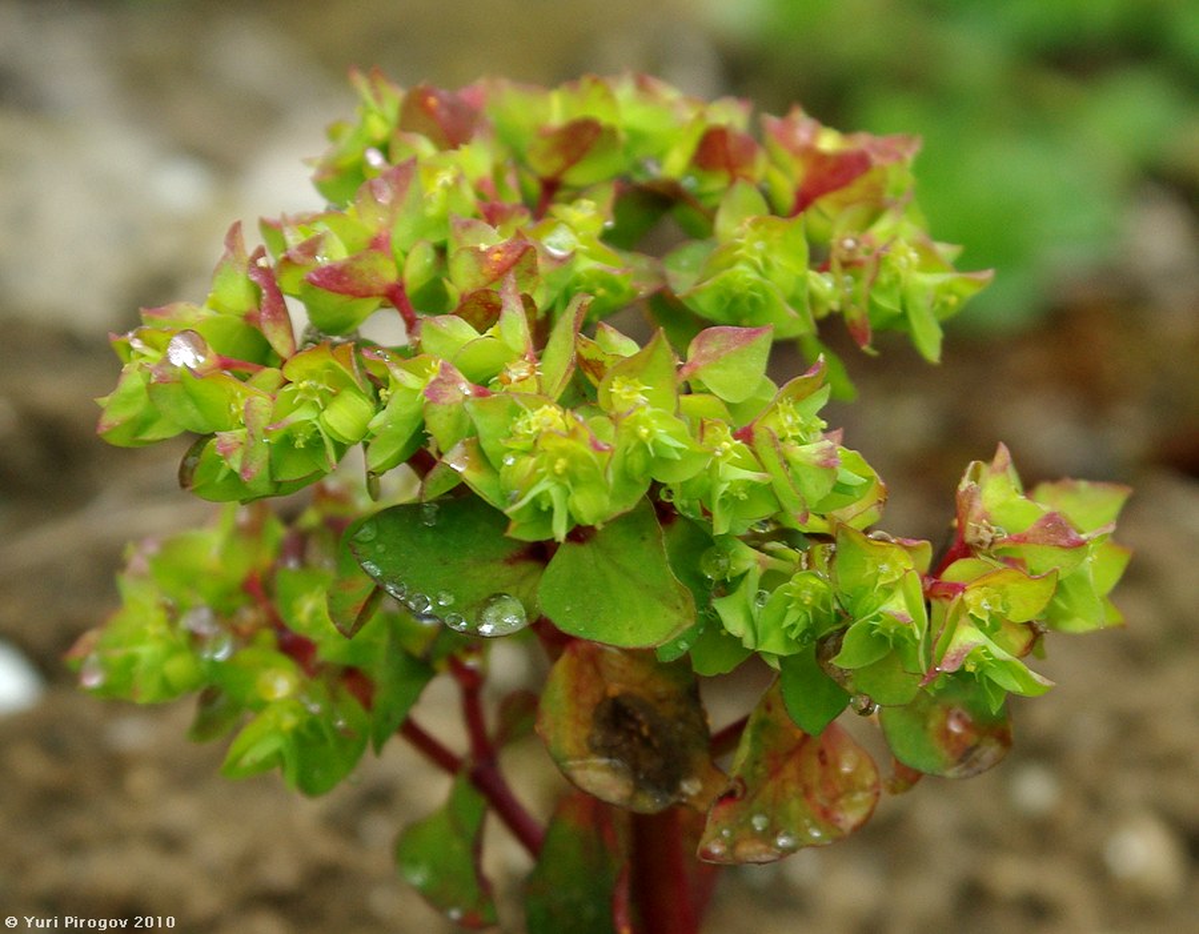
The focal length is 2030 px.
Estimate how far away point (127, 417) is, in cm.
11.5
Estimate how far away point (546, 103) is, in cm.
13.5
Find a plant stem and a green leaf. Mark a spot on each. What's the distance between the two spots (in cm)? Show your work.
Plant stem: at (481, 784), depth: about 14.4 cm
Green leaf: at (452, 564), depth: about 11.4 cm
Gap in the image plane: about 1.7 cm
Depth gap = 14.4 - 11.4 = 3.0 cm
Distance = sqrt(gap in the image plane^2 + depth gap^2) = sqrt(1.7^2 + 3.0^2) = 3.4 cm
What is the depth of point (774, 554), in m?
0.12
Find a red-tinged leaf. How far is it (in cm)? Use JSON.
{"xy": [789, 789], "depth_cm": 12.2}
